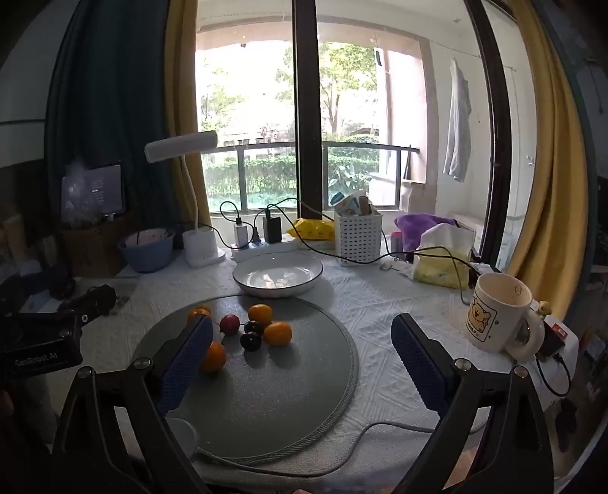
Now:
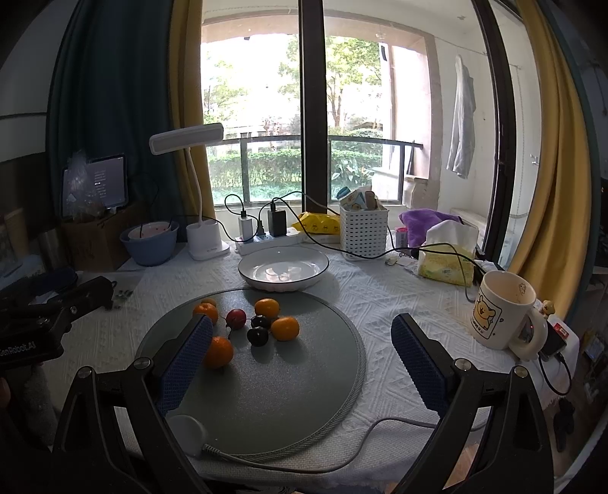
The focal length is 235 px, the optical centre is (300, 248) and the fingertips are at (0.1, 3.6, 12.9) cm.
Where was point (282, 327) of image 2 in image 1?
[275, 332]
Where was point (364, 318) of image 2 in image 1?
[357, 323]
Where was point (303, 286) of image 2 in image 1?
[297, 292]
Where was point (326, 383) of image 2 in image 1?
[318, 387]
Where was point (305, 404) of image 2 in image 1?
[296, 408]
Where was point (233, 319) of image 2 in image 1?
[227, 325]
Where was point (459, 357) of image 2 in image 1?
[459, 357]
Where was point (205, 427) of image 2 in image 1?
[198, 430]
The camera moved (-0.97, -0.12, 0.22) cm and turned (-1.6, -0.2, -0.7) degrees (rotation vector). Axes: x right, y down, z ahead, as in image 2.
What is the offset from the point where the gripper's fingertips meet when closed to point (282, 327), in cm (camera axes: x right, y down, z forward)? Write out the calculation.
Same point in image 1: (275, 332)
Lens distortion: small
With the camera's turn undone = (275, 332) rotated by (1.6, 0.2, 0.7) degrees = (275, 324)
Disparity in x = 275 - 282 = -7 px, too small to triangulate
Depth by eye: about 28.6 cm
Right of the camera: about -2.3 cm
Down from the camera: about 9.9 cm
Offset = (right, down, depth) - fingertips = (-2.3, 9.9, 28.6) - (0.1, 3.6, 12.9) = (-2.4, 6.3, 15.7) cm
Would closing now pinch that exact spot? no
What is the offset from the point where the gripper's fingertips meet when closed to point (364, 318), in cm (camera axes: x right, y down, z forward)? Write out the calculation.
Same point in image 1: (357, 323)
Lens distortion: small
With the camera's turn undone = (357, 323) rotated by (1.6, 0.2, 0.7) degrees = (357, 317)
Disparity in x = 357 - 364 = -7 px, too small to triangulate
Depth by eye: about 33.2 cm
Right of the camera: about 9.5 cm
Down from the camera: about 10.5 cm
Offset = (right, down, depth) - fingertips = (9.5, 10.5, 33.2) - (0.1, 3.6, 12.9) = (9.4, 6.9, 20.3) cm
Would closing now pinch that exact spot? no
